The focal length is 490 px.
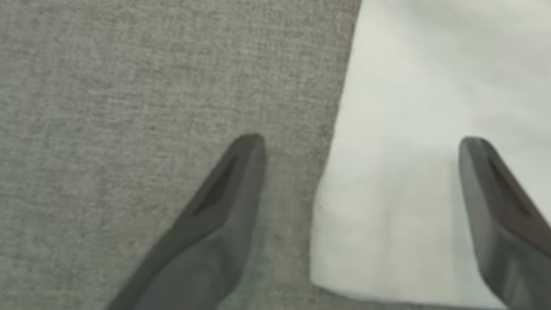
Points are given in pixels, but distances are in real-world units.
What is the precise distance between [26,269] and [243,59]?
6.6cm

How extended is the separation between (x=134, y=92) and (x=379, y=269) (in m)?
0.070

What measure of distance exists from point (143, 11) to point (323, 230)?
6.9 cm

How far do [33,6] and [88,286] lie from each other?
68 mm

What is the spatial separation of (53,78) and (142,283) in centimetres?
6.7

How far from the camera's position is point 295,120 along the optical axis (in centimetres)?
11.5

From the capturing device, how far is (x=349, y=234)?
0.362 feet

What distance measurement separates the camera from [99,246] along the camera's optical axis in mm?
112

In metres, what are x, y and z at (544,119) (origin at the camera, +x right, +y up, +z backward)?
(0.066, 0.009, -0.110)

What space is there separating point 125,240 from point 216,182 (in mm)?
32

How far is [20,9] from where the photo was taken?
0.124m

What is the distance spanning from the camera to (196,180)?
0.371 feet

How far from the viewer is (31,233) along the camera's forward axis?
114 mm

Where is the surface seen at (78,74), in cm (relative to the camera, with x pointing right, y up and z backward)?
(-4.6, 1.9, -12.0)

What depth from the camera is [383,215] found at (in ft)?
0.365

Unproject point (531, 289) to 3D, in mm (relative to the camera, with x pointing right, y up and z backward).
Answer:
(39, -21, -69)

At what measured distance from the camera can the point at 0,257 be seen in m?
0.113

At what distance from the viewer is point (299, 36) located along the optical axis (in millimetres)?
118
